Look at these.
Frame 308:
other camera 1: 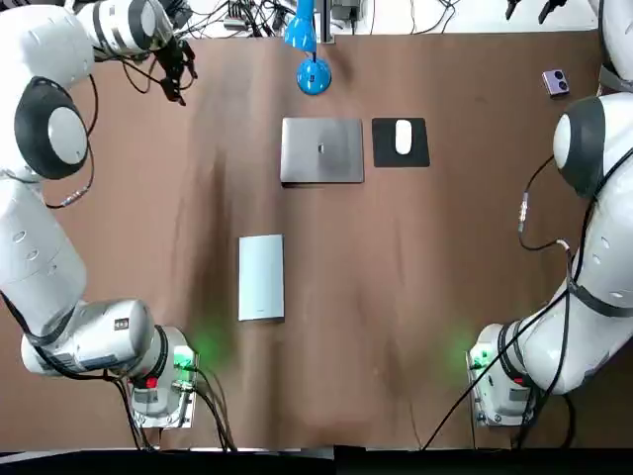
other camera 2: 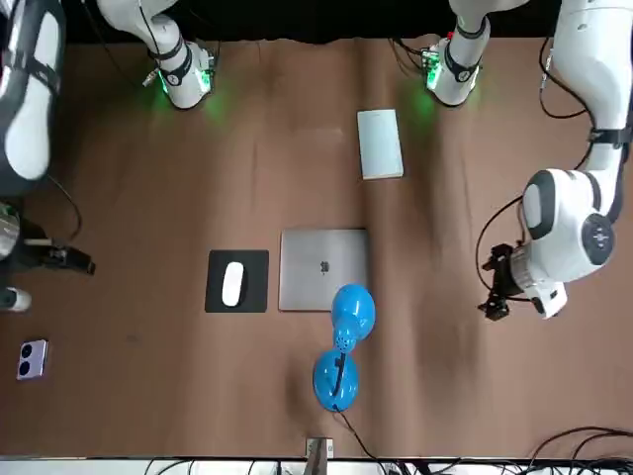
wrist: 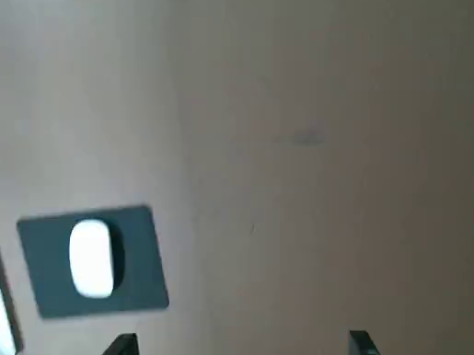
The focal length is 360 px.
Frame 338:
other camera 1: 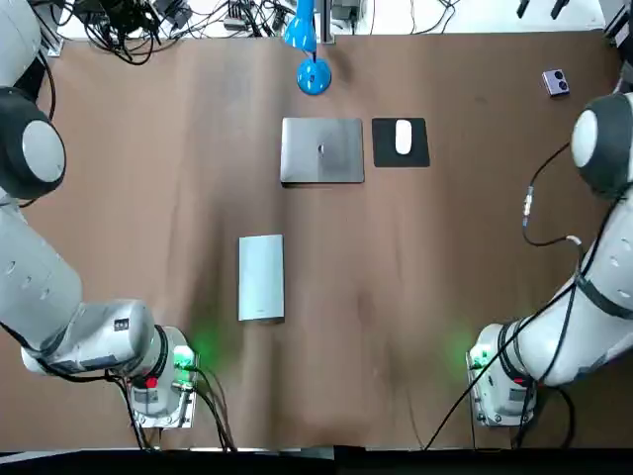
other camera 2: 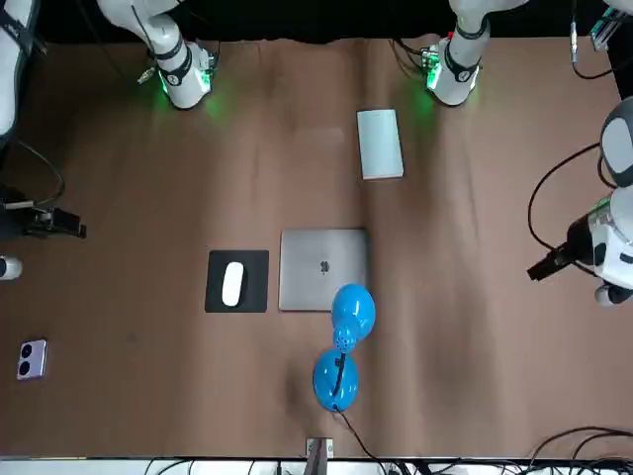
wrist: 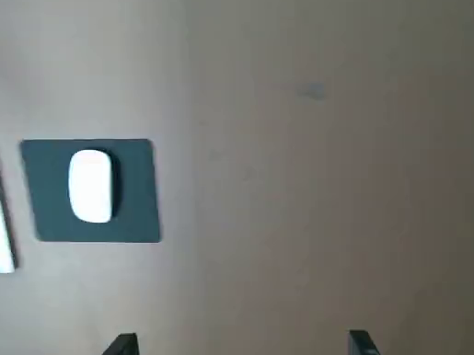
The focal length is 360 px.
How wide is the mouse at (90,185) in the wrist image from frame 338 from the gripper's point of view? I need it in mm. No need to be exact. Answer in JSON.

{"result_mm": 68}

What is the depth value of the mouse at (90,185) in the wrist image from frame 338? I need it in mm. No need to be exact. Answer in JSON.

{"result_mm": 531}

